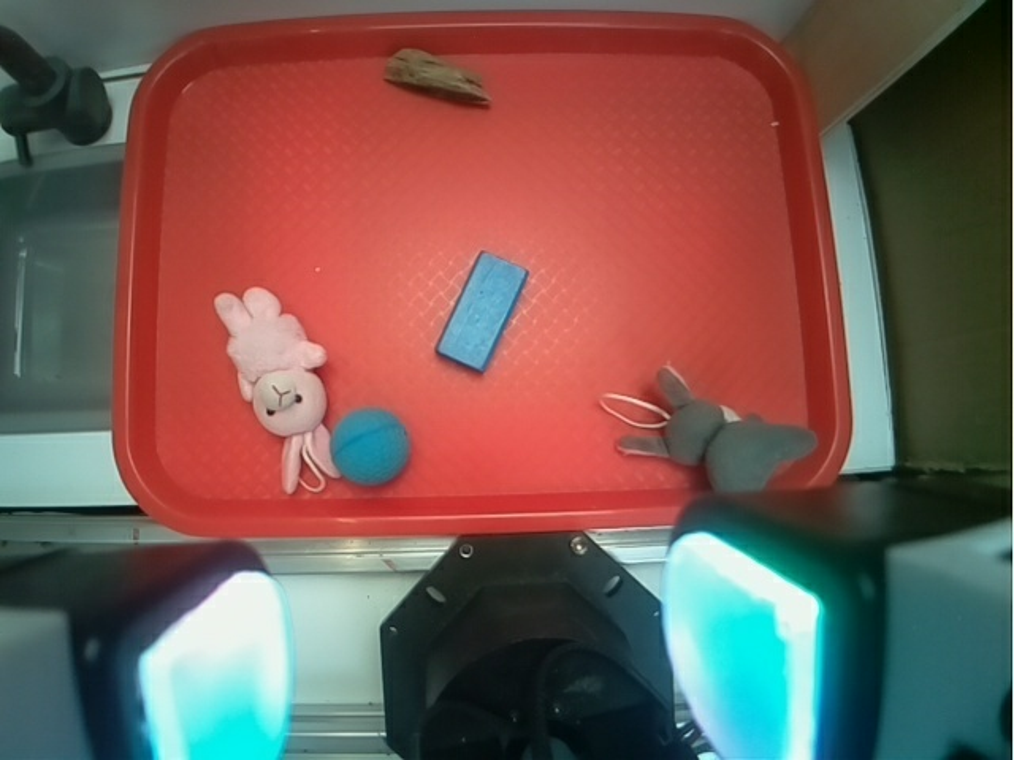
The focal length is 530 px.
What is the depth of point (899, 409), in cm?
29.4
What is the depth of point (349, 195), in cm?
29.7
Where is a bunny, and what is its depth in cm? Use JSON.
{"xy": [279, 377], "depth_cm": 25.8}
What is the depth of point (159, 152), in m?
0.295
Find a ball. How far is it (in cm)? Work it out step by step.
Pixel: (373, 447)
Edge pixels: (331, 447), (409, 447)
Span in the image = 409 − 331 = 78 px
Actual span ≈ 3.7 cm
Distance from the camera = focal length × actual span / span in the image = 530 × 3.7 / 78 = 25.1 cm
